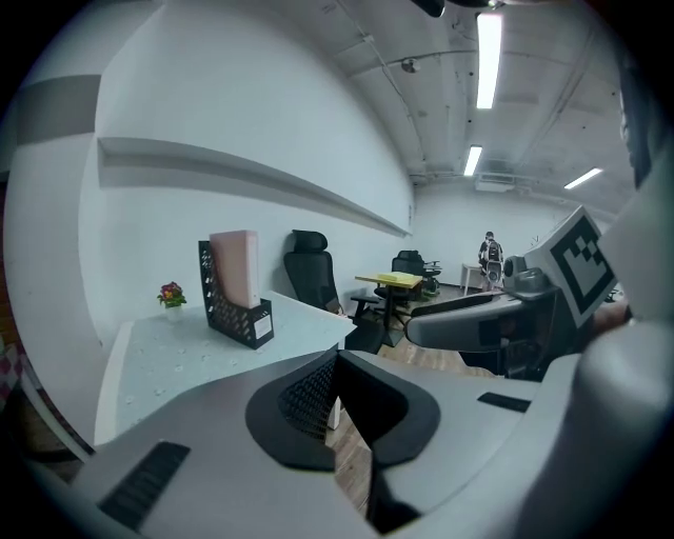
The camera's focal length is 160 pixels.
1. Next: depth of the point at [387, 259] minus depth of the point at [318, 401]. (Unit: metres)
2.93 m
2. Next: depth of the point at [457, 364] minus depth of the point at [202, 339]. (Unit: metres)
0.85 m
3. Next: depth of the point at [356, 223] minus depth of the point at [310, 210]. (Unit: metres)
0.65 m
4. Need depth of the point at [237, 175] from the camera. (Unit: metres)
0.74 m
5. I want to know how far the point at [310, 210] is from the point at [237, 175]. (Unit: metres)
0.63 m
6. Taking depth into account, what's the distance between the point at [356, 223] and the point at [387, 259] in metres?
1.37 m
